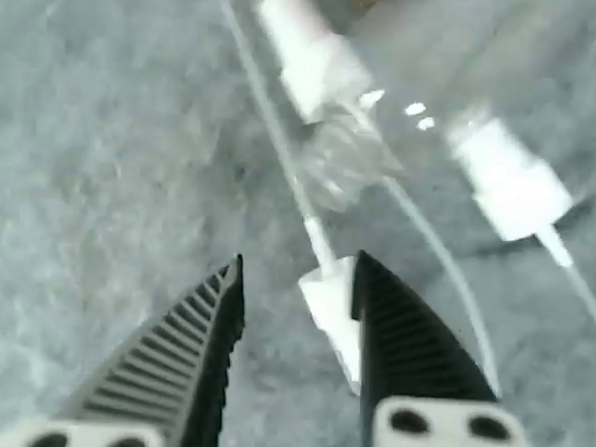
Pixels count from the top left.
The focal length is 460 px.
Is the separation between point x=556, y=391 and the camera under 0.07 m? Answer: No
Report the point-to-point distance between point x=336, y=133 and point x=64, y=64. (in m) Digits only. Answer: 0.097
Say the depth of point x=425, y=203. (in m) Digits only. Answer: 0.149
